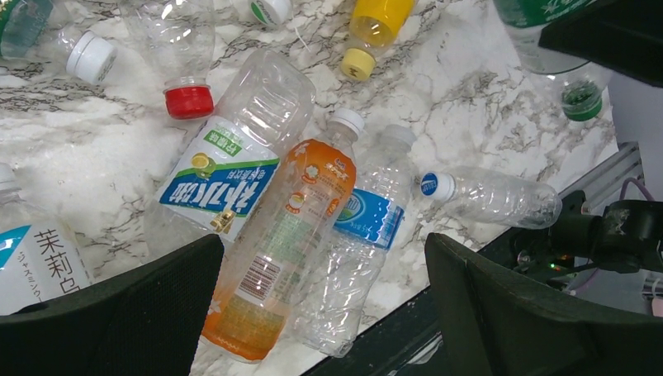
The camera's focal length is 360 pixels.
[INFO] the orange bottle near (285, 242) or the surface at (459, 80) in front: the orange bottle near (285, 242)
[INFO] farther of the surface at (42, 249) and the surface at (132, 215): the surface at (132, 215)
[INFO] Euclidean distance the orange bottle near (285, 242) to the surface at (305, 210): 29 millimetres
